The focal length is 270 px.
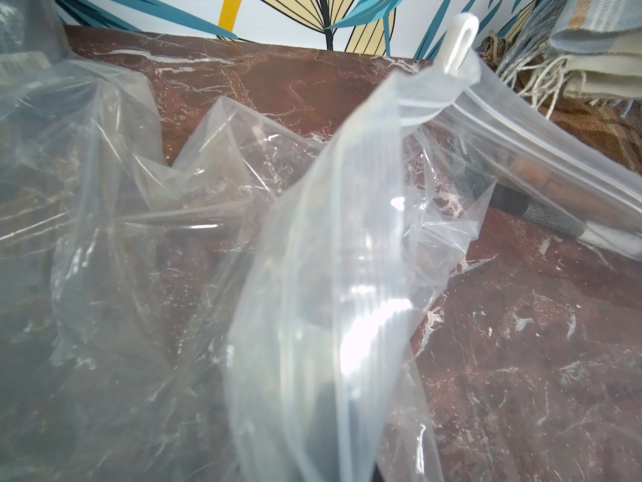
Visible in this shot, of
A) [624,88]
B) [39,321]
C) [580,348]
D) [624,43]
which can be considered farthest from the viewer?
[624,88]

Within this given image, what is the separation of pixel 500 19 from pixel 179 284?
65.2cm

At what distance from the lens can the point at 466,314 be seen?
0.230 meters

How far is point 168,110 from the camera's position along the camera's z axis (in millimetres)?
265

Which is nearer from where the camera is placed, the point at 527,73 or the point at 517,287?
the point at 517,287

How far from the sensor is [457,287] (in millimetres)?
241

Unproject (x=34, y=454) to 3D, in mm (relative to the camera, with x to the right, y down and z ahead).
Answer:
(-138, 97, 139)

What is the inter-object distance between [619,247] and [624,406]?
7.24 inches

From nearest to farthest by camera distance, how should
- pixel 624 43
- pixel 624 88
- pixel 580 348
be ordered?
pixel 580 348, pixel 624 43, pixel 624 88

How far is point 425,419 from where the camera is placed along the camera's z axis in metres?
0.182

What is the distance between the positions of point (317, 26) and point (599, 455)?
0.534 meters

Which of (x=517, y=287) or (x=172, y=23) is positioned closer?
(x=517, y=287)

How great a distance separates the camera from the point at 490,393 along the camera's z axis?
20.1 centimetres

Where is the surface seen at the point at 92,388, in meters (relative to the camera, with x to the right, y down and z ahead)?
(-0.125, 0.075, 0.155)

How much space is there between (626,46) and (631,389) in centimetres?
32.9

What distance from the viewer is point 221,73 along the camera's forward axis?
1.020 ft

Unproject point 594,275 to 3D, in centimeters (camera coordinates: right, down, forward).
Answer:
(31.4, 3.7, 29.0)

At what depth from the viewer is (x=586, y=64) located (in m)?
0.293

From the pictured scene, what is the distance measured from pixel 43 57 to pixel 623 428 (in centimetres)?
51.7

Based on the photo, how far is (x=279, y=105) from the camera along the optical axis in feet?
1.005

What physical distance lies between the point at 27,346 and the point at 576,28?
530 mm

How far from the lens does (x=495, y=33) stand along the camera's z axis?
1.612ft

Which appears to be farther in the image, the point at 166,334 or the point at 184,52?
the point at 184,52
